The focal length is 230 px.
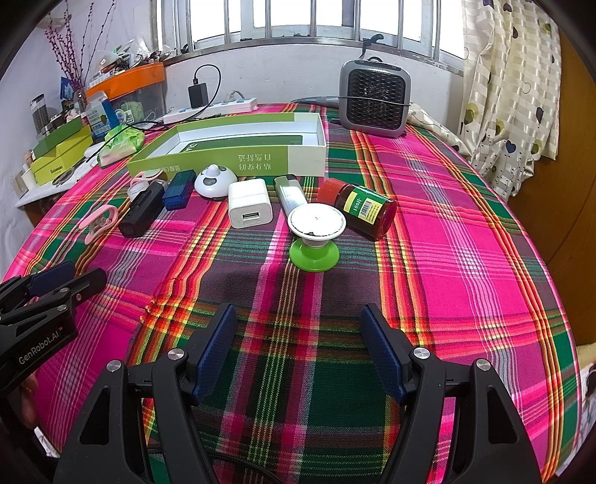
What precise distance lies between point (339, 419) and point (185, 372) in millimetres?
72

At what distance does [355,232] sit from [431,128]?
18.76 inches

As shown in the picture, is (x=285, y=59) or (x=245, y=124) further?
(x=285, y=59)

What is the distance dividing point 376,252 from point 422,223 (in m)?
0.065

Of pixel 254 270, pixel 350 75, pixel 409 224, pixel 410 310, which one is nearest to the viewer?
pixel 410 310

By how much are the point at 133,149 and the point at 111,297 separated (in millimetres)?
351

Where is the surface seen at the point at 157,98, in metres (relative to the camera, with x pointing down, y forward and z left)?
(-0.541, 0.567, 0.494)

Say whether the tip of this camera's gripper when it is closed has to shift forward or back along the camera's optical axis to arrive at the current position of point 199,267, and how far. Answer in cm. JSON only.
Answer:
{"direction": "forward", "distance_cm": 2.0}

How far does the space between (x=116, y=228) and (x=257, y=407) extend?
216mm

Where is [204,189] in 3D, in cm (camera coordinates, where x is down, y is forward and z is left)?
(-5.5, 19.3, 8.4)

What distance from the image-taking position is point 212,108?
1.524ft

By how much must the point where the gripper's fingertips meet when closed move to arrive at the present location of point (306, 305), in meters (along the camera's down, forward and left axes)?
(-0.004, 0.000, -0.005)

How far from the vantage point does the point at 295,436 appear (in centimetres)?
8.0

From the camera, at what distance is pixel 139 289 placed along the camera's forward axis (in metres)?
0.134

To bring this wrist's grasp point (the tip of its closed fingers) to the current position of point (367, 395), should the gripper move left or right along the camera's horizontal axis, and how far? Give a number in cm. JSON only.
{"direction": "right", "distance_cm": 3.4}

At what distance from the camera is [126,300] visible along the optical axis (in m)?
0.127

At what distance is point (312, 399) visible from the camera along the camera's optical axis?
93mm

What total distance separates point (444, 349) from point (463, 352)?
0.047 feet

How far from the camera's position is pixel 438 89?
0.524 m

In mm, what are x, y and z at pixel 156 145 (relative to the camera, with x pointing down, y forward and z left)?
(-156, 270, 208)

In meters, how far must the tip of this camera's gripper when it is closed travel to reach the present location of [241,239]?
0.073

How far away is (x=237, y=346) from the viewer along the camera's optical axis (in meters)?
0.112

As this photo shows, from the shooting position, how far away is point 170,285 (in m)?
0.138

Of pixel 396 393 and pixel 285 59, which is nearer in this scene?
pixel 396 393

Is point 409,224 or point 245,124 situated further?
point 245,124

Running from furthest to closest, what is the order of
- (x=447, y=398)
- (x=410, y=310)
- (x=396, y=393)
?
(x=410, y=310)
(x=447, y=398)
(x=396, y=393)

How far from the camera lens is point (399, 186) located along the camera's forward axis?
222 mm
